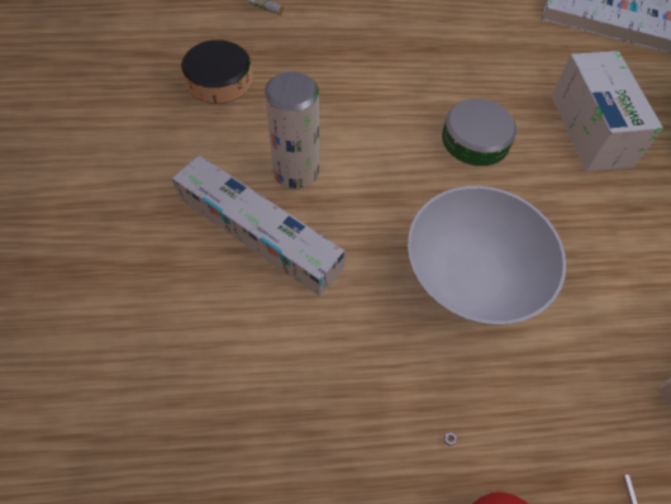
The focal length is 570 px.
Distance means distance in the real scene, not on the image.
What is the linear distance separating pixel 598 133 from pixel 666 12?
1.058 feet

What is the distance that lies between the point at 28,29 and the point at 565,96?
71.5 centimetres

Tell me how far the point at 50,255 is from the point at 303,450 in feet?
1.087

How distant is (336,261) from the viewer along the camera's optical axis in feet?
1.838

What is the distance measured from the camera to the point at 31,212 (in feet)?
2.051

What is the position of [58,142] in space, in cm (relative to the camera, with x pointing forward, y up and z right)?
(67.4, 12.9, -32.5)

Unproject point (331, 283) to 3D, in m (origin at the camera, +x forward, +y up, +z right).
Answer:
(0.588, -0.032, -0.004)

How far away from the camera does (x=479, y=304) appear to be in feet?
1.895

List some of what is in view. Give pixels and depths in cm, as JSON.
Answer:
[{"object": "bowl", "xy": [486, 255], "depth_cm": 60.8}, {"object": "book", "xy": [623, 5], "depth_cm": 80.2}, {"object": "can", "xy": [217, 71], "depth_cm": 69.1}]

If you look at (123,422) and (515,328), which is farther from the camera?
(515,328)

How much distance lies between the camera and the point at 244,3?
811 millimetres

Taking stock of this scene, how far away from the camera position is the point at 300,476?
1.634 feet

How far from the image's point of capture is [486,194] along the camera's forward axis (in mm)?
594

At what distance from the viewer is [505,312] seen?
1.843 feet

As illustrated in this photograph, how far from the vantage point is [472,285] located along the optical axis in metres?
0.589

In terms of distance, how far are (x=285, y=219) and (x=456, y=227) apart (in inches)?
7.29
